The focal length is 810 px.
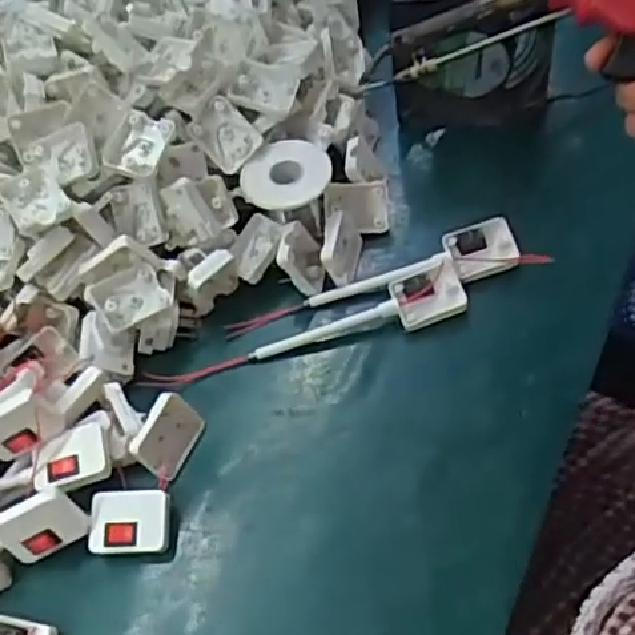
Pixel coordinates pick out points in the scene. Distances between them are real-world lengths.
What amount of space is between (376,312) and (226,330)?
0.108m

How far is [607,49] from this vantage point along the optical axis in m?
0.420

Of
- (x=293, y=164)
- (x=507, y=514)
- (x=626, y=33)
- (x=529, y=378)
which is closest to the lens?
(x=626, y=33)

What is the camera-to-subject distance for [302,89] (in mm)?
616

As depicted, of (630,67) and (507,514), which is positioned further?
(507,514)

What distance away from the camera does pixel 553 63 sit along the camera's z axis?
24.48 inches

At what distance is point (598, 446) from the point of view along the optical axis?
0.621 m

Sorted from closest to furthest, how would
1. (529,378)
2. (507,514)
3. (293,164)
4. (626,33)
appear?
(626,33) < (507,514) < (529,378) < (293,164)

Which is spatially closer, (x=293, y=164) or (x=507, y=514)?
(x=507, y=514)

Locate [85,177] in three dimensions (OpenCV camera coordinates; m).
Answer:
(-0.162, -0.098, 0.565)

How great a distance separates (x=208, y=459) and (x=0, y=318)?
0.178 m

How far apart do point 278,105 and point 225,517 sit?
0.300m

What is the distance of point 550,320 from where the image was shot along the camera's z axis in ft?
1.779

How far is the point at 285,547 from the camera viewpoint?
486mm

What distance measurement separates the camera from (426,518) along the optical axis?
1.575ft

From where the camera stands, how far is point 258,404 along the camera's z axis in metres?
0.552

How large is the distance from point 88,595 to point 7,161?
0.330 meters

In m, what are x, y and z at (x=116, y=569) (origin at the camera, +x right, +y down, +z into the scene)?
(-0.124, 0.156, 0.493)

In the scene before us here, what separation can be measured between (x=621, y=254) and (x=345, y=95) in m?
0.239

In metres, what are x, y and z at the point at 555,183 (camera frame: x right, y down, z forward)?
(0.183, -0.103, 0.623)

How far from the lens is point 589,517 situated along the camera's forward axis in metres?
0.598

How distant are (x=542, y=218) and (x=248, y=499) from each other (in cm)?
29.4

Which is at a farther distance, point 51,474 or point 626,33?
point 51,474
